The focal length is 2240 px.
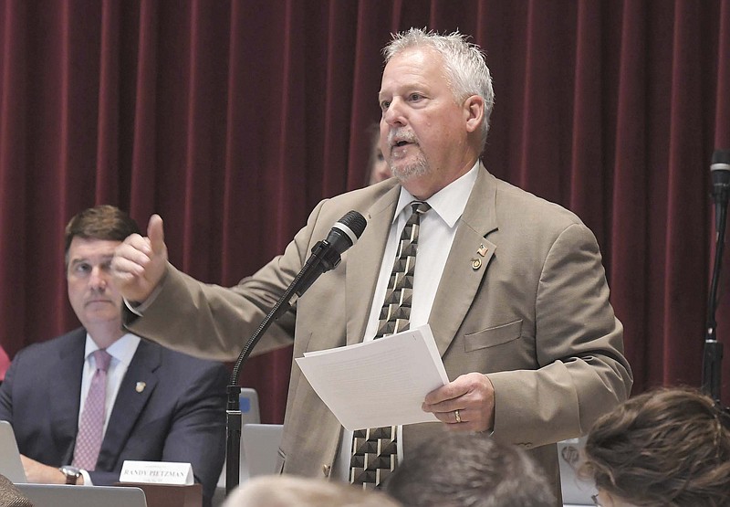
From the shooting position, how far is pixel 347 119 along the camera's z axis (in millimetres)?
8750

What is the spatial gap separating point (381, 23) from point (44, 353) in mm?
1984

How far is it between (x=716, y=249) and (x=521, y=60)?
148 centimetres

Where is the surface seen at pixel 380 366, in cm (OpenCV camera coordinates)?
(3, 20, 391)

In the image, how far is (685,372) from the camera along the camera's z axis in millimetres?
8133

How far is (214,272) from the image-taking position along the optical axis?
8.99m

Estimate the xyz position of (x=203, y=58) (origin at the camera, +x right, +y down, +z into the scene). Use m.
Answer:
(-0.64, -0.77, 8.86)

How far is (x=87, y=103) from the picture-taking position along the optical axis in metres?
9.04

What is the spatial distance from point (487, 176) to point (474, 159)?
9 centimetres

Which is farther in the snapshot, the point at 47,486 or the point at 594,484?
the point at 47,486

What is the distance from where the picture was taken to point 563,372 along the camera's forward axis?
430 centimetres

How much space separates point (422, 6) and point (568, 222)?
13.4 ft

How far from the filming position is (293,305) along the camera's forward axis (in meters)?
5.00

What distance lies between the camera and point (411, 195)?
4965 mm

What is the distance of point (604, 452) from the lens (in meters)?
3.02

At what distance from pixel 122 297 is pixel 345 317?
1.83 feet

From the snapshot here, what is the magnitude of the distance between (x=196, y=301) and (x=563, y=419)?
0.80 m

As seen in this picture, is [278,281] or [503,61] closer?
[278,281]

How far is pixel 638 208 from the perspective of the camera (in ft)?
26.7

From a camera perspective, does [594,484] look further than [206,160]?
No

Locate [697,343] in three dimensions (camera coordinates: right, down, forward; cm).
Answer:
(121, 32, 813)

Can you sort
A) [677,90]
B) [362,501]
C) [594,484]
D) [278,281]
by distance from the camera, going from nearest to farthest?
[362,501]
[594,484]
[278,281]
[677,90]

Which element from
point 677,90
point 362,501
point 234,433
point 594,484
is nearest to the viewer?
point 362,501
